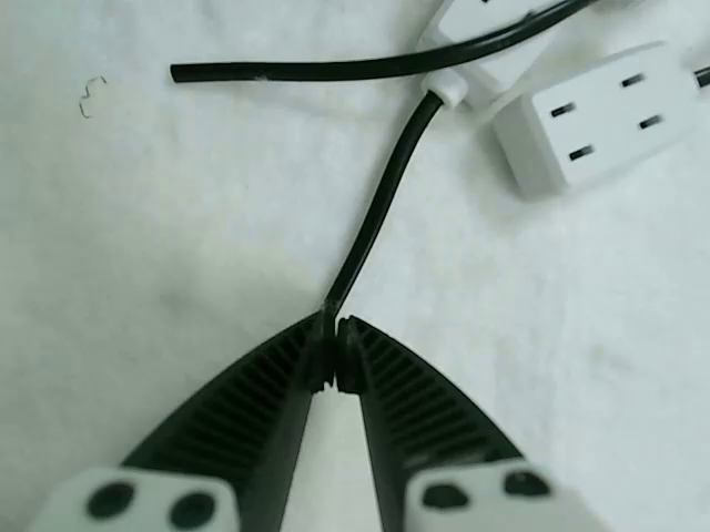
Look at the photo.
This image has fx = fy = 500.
> How far does the spot at (356, 116) lie from the point of view of this shot (mm)? Answer in JSON.
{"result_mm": 143}
> How far does the white outlet socket seen at (594, 116) lie from the point of view of this shot (mm)? Answer in JSON.
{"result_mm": 129}
> How far does the spot at (159, 403) lie from the point of view of this shot (mm)? Answer in JSON.
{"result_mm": 134}
> How far does the spot at (706, 245) lie from the point of view of this shot (mm)? Answer in JSON.
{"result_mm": 149}
